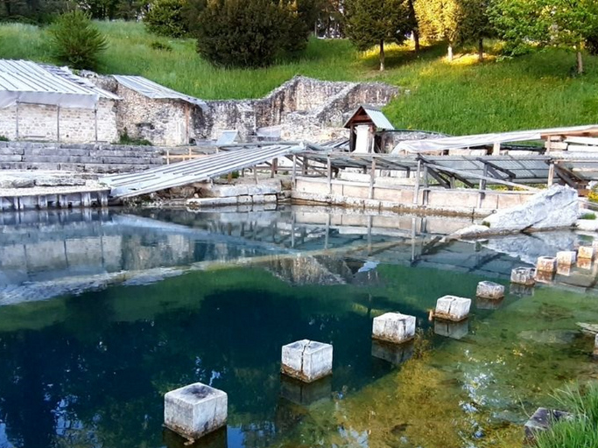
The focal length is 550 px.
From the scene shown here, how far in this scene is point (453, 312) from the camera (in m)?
7.23

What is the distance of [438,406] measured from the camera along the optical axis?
4.97 metres

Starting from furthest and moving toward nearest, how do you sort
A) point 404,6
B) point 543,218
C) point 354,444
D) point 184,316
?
point 404,6
point 543,218
point 184,316
point 354,444

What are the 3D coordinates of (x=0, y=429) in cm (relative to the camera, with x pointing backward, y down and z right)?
(-450, 168, -244)

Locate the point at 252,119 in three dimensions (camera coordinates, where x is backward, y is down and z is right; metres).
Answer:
(-29.15, -5.53, -2.46)

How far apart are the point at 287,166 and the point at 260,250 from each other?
1334 cm

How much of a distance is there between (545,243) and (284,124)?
17.9 metres

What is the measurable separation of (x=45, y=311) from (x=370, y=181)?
1303cm

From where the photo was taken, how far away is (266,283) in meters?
9.43

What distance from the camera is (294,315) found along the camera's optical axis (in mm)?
7636

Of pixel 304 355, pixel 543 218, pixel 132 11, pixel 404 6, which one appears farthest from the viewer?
pixel 132 11

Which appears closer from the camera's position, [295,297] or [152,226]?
[295,297]

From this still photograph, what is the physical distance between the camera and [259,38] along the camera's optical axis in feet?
105

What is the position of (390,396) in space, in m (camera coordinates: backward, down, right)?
(-5.17, 1.62, 0.85)

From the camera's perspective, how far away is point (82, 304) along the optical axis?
7.91 metres

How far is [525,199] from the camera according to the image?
1590cm

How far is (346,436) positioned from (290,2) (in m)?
32.3

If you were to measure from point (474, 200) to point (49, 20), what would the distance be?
3251cm

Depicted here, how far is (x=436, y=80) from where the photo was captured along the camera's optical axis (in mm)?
28818

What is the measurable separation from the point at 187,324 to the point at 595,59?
2824cm

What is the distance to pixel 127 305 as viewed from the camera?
26.0 ft

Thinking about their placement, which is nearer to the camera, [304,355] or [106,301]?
[304,355]

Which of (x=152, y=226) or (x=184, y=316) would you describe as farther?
(x=152, y=226)
